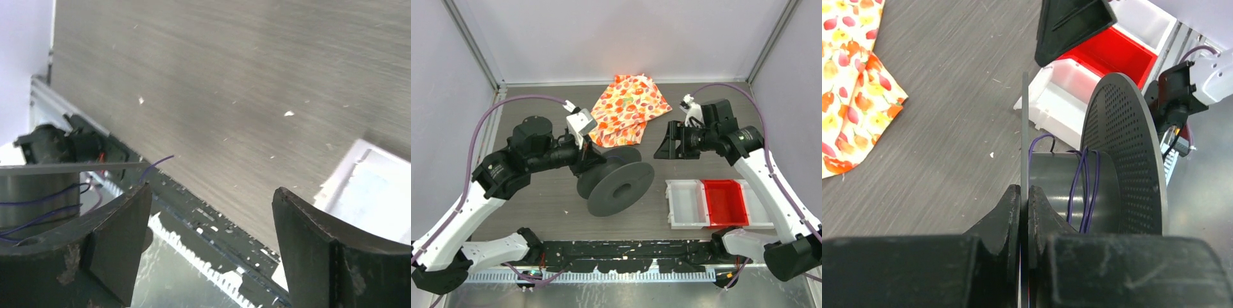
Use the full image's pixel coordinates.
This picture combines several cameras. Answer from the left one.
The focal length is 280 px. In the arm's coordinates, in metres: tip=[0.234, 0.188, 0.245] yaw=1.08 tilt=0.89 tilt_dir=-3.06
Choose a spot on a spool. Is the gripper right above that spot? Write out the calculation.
Spool: at (11, 186)
Where the gripper would land: (320, 146)
Offset right in the picture ≈ -0.138 m
Offset up in the picture ≈ -0.009 m
Picture right, in the arm's axes = (cos(yaw), sin(yaw)) = (cos(1.08), sin(1.08)) = (0.471, 0.882)
Picture up, in the arm's axes = (-sin(yaw), cos(yaw)) = (-0.882, 0.471)
Move = offset right * picture right + offset up * picture up = -0.138 * (0.471, 0.882) + (-0.009) * (-0.882, 0.471) = (-0.057, -0.126) m
Target = tip + move = (0.234, 0.188) + (-0.057, -0.126) = (0.177, 0.062) m
Distance to move = sqrt((-0.057)^2 + (-0.126)^2) = 0.138 m
Lined up (within 0.02 m)? 0.138 >= 0.02, so no
